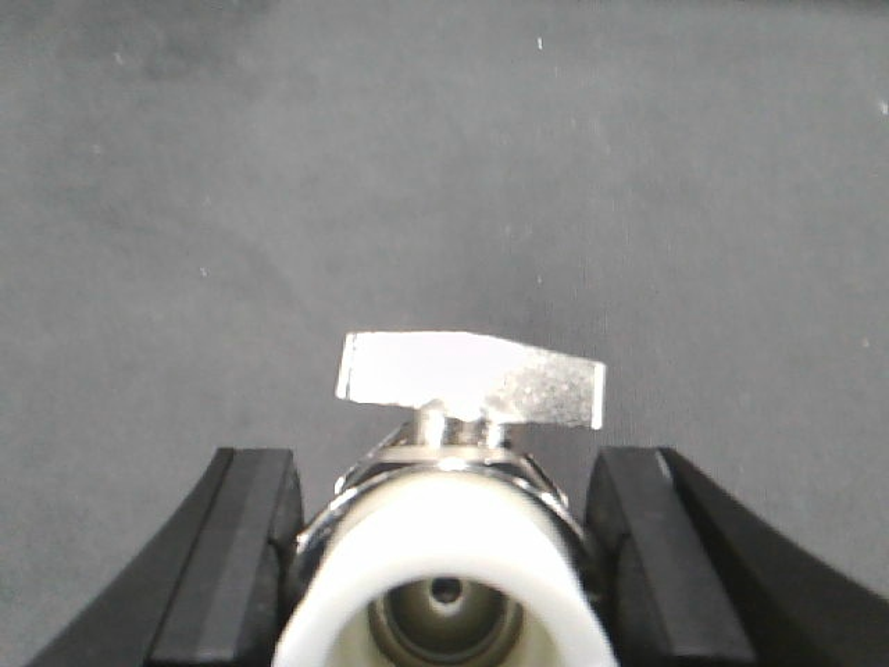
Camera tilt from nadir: 30 degrees
